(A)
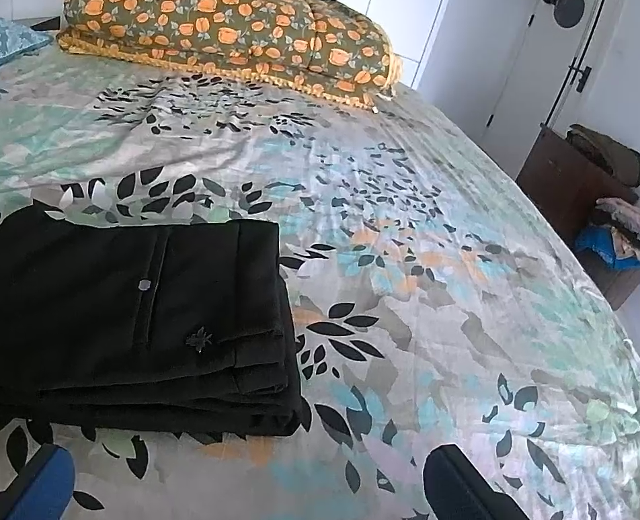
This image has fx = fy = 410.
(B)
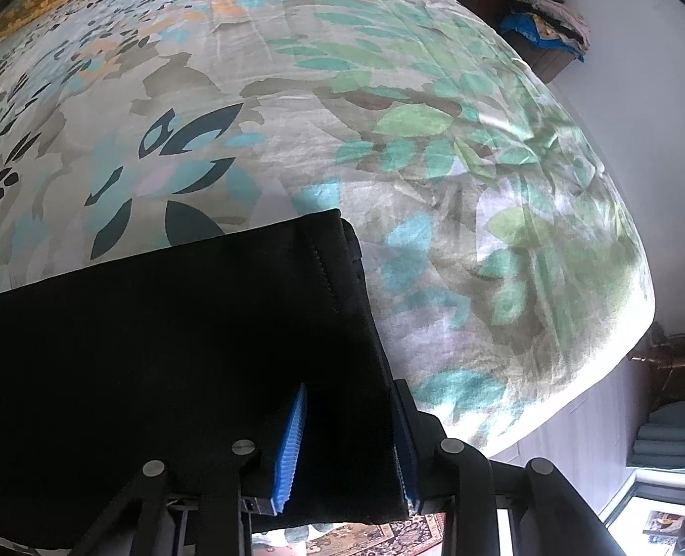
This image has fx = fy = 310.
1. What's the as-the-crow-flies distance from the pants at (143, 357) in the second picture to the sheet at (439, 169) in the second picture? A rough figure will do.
roughly 8 inches
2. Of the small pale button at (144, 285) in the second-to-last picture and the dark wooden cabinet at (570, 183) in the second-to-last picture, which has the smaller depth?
the small pale button
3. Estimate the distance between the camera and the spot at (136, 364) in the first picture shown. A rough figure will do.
roughly 10 inches
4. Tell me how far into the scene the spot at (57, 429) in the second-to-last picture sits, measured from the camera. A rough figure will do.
roughly 9 inches
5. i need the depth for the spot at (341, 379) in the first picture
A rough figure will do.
roughly 14 inches
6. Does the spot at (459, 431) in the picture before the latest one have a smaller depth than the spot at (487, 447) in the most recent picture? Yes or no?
no
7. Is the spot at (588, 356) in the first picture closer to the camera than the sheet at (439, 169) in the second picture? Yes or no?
no
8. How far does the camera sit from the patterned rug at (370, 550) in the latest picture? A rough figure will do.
roughly 19 inches
